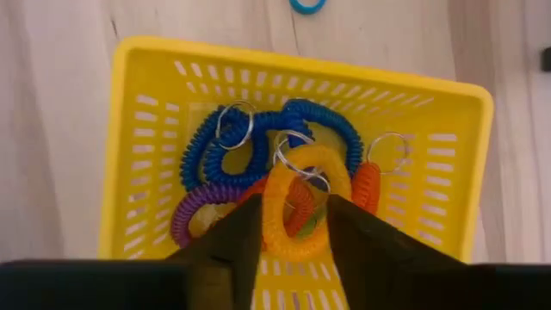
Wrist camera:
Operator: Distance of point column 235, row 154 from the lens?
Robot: 16.1 centimetres
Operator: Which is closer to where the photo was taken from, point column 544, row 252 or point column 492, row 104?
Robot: point column 492, row 104
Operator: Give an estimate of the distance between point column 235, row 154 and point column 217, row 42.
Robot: 6.5 centimetres
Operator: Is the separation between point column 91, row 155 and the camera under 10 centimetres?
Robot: no
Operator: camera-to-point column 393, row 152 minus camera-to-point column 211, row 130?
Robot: 2.2 centimetres
